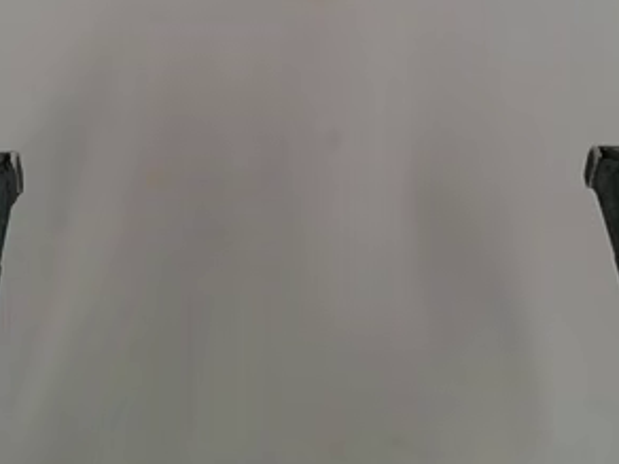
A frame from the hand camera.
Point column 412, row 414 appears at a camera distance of 14.7 centimetres.
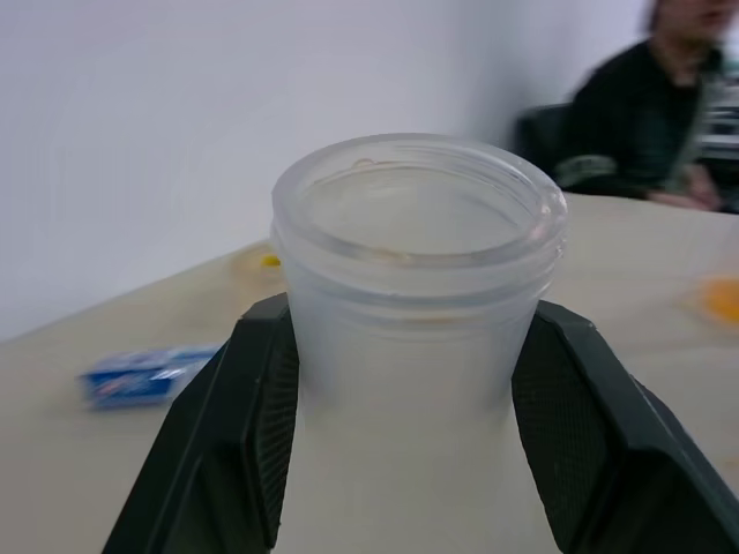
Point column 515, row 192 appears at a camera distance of 8.1 centimetres.
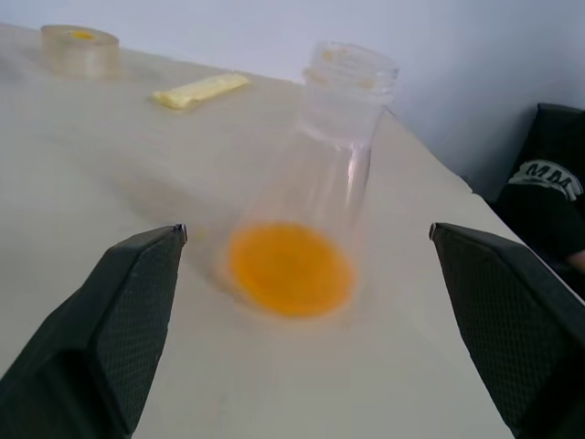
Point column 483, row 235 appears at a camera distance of 8.4 centimetres.
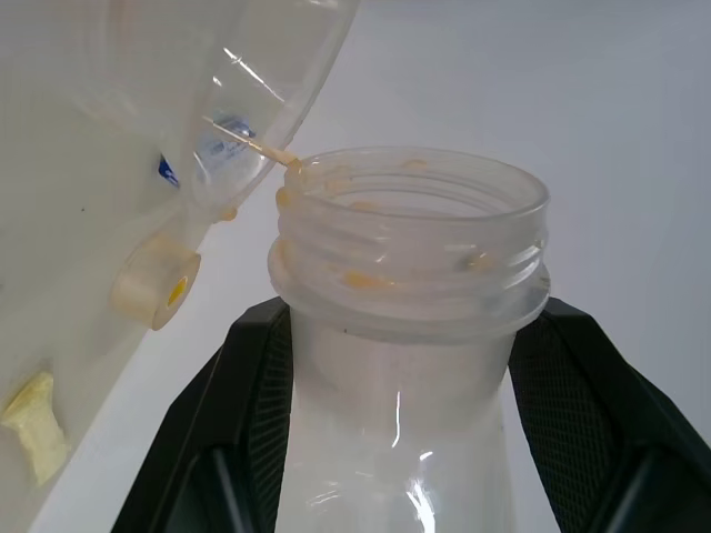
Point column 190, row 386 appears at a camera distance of 6.5 centimetres.
